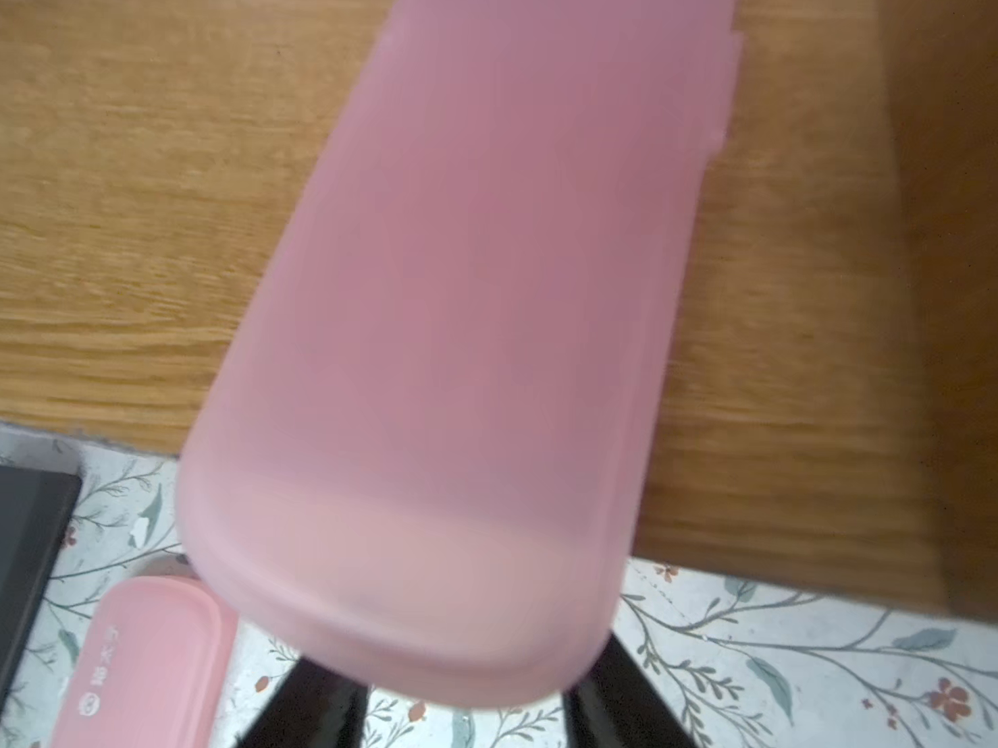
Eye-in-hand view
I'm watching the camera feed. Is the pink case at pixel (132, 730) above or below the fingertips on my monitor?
In the picture, the pink case at pixel (132, 730) is below the fingertips.

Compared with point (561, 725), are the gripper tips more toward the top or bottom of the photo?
The gripper tips are closer to the top edge than point (561, 725).

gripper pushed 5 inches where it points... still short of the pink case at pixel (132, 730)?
nope

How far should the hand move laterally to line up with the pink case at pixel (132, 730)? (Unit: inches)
6.8 inches to the left, roughly.

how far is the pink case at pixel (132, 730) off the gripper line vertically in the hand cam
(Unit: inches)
Move 6.8 inches down.

